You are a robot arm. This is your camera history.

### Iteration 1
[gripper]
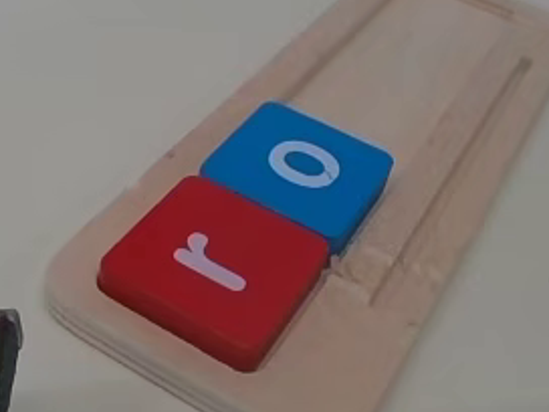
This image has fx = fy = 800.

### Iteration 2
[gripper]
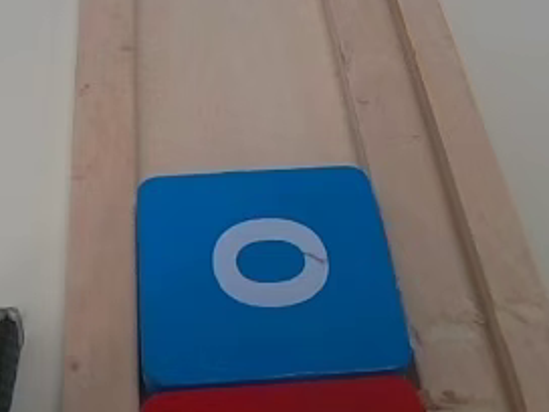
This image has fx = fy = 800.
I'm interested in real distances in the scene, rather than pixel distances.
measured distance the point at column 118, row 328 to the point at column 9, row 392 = 1.6 cm
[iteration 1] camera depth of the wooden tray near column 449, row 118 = 18.5 cm
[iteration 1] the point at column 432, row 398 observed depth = 12.8 cm
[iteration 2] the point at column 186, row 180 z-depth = 10.3 cm
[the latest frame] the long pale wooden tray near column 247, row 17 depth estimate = 13.2 cm
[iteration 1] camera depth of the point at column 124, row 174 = 15.5 cm
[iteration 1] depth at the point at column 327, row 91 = 18.5 cm
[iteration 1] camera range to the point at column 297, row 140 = 16.3 cm
